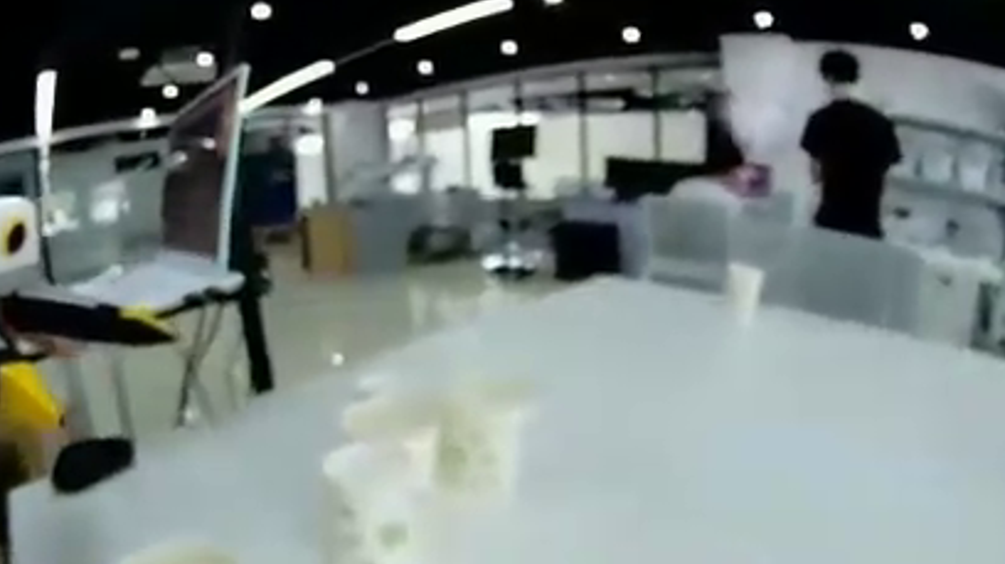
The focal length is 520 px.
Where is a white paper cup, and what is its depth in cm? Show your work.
Pixel: (375, 501)
Edges: (326, 522), (419, 522)
Apparent span = 419 − 326 = 93 px
Physical span ≈ 5.6 cm
Distance = focal length × physical span / apparent span = 520 × 5.6 / 93 = 31.3 cm
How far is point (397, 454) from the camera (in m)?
0.317
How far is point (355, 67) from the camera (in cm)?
508.1
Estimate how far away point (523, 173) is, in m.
4.548
